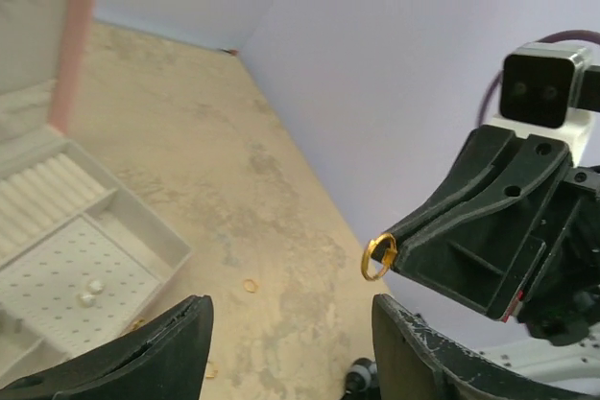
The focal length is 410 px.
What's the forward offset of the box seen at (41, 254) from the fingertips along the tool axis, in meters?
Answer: 0.132 meters
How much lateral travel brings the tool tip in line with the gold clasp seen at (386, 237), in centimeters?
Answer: right: 4.0 centimeters
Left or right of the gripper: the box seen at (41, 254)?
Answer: left
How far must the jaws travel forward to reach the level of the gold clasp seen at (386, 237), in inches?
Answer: 1.5 inches
